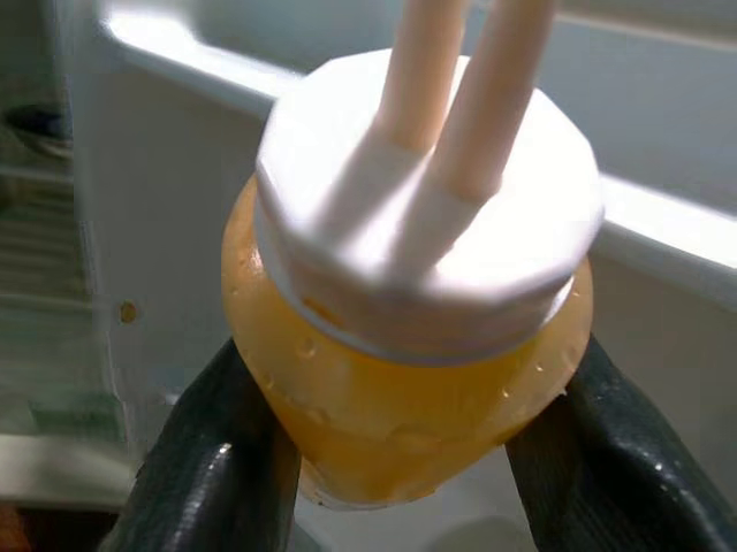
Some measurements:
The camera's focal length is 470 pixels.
viewer distance to the spot at column 629, row 461: 6 cm.
depth at the spot at column 594, row 352: 7 cm.
depth at the spot at column 373, row 465: 6 cm.
